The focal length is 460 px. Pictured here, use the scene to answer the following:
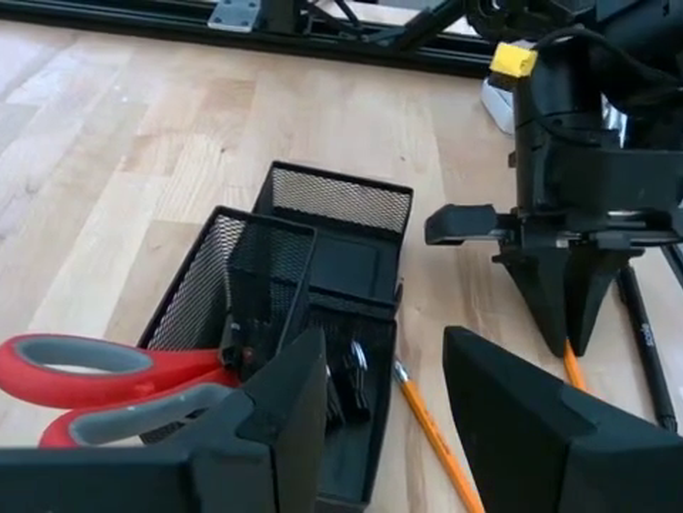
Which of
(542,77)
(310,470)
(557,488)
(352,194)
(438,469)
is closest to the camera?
(557,488)

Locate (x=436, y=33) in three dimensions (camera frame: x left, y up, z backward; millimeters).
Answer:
(-106, 249, -516)

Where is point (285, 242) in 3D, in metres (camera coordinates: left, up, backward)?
(0.027, 0.006, -0.220)

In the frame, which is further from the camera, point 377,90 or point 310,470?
point 377,90

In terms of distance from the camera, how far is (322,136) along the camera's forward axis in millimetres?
439

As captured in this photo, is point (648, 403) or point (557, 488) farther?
point (648, 403)

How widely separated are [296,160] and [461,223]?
17.4cm

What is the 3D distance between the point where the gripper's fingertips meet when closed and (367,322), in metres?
0.157

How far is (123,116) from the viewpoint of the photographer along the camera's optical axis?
0.425 m

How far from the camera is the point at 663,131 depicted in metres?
0.280

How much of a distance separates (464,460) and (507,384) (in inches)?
8.23

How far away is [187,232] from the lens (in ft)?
1.120

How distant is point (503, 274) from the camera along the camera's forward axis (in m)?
0.349

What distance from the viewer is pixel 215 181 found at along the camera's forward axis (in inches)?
14.98

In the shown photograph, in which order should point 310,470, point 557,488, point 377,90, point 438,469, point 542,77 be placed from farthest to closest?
point 377,90, point 542,77, point 438,469, point 310,470, point 557,488

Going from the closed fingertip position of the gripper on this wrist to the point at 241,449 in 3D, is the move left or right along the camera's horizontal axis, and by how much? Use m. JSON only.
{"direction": "left", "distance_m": 0.022}

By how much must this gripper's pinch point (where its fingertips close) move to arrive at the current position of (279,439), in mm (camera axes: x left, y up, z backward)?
(18, -4, 49)

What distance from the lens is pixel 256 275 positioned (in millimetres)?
222

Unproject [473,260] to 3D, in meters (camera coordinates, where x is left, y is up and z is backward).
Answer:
(-0.102, -0.003, -0.356)

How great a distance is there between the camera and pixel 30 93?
0.430 meters

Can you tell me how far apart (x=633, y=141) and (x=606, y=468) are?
29.7cm

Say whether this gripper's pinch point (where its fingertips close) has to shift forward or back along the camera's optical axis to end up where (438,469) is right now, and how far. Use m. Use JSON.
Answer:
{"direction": "forward", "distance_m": 0.142}

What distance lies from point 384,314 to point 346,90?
0.314m

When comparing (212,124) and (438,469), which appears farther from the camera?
(212,124)

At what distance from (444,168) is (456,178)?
1.6 centimetres

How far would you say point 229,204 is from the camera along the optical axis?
0.366 metres

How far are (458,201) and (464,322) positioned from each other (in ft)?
0.409
